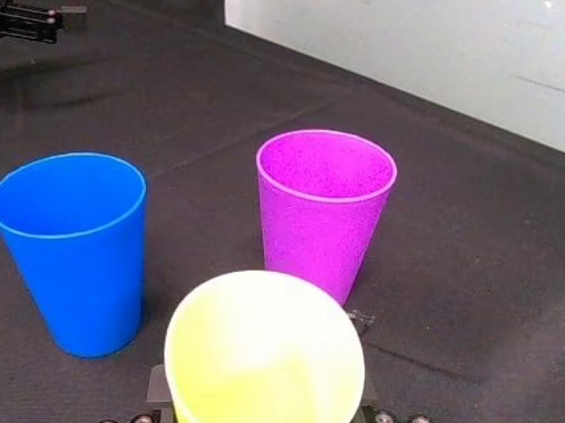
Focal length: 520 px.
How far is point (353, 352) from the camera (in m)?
0.161
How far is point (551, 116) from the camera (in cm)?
64.9
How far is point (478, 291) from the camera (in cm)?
29.1
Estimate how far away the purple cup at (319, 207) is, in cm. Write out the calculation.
True size: about 5.7 cm
Edge pixels: (257, 183), (374, 230)
Size in the image = sqrt((374 - 257)^2 + (230 - 183)^2) = 126 px
Distance from the camera = focal length * true size / size in the image = 520 * 5.7 / 126 = 23.5 cm
